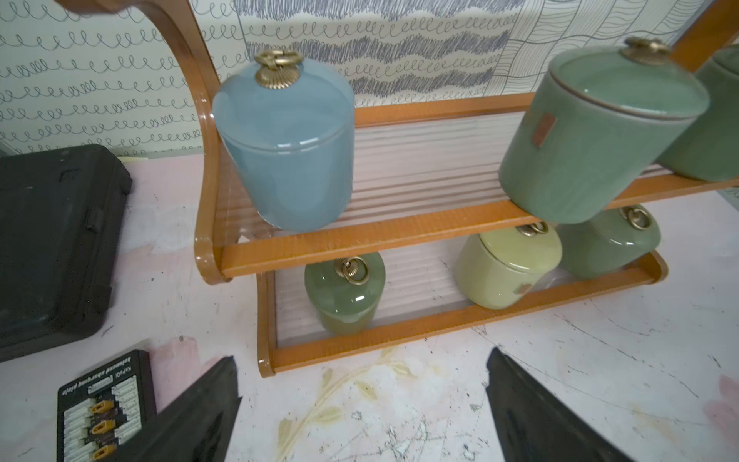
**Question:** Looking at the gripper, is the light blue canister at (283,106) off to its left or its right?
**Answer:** The answer is left.

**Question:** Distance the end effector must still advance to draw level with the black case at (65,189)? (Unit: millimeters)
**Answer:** It's 224 millimeters.

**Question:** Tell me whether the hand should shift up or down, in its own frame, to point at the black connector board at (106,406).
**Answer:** Move down.

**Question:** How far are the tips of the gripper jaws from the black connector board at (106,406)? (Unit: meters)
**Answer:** I'd put it at 0.297 meters.

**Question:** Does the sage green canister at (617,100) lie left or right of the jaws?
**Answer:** Right!

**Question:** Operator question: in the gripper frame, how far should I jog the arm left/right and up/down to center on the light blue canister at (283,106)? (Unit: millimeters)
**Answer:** Move 39 millimeters left and 79 millimeters up.

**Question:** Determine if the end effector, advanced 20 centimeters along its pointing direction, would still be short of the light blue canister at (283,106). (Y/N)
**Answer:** N

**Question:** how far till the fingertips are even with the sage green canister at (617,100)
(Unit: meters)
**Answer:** 0.084 meters forward.

